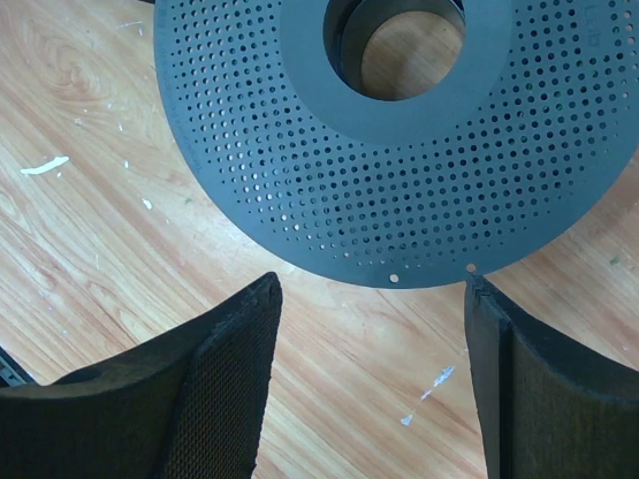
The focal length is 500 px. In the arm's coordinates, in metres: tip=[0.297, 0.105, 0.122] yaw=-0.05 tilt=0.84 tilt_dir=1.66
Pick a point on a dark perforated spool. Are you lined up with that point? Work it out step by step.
Dark perforated spool: at (393, 192)
Where the gripper would land if lowered vertically: (395, 268)
Offset right in the picture ≈ 0.000 m
Offset up in the picture ≈ 0.029 m
Picture right, in the arm's axes = (cos(yaw), sin(yaw)) = (cos(-0.05), sin(-0.05)) = (0.999, -0.050)
Picture up, in the arm's axes = (-sin(yaw), cos(yaw)) = (0.050, 0.999)
Move = offset right × picture right + offset up × picture up = 0.000 × (0.999, -0.050) + 0.029 × (0.050, 0.999) = (0.001, 0.029) m
Target = tip + move = (0.297, 0.105) + (0.001, 0.029) = (0.298, 0.134) m
Distance to move = √(0.001² + 0.029²) = 0.029 m
Lined up (within 0.02 m)? 0.029 ≥ 0.02, so no
